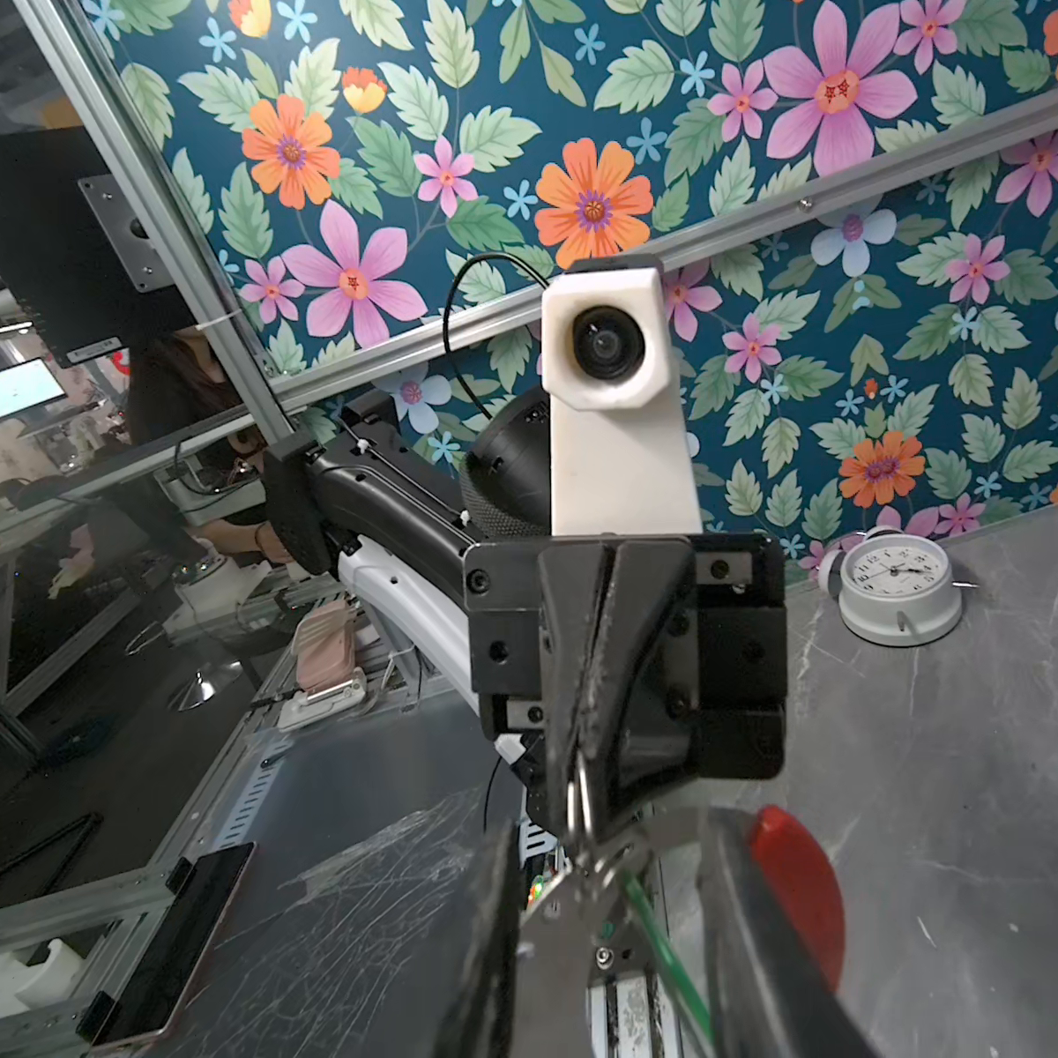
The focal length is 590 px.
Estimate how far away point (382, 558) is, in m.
0.43
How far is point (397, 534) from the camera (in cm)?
36.4
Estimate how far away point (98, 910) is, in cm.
61.7
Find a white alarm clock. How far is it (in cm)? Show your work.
Position in the image: (893, 585)
Endpoints: (865, 537), (928, 642)
Size in pixels = √((928 − 865)² + (642 − 537)²) = 122 px
Actual size ≈ 12.2 cm
Depth = focal length × actual size / size in pixels = 590 × 12.2 / 122 = 59.0 cm
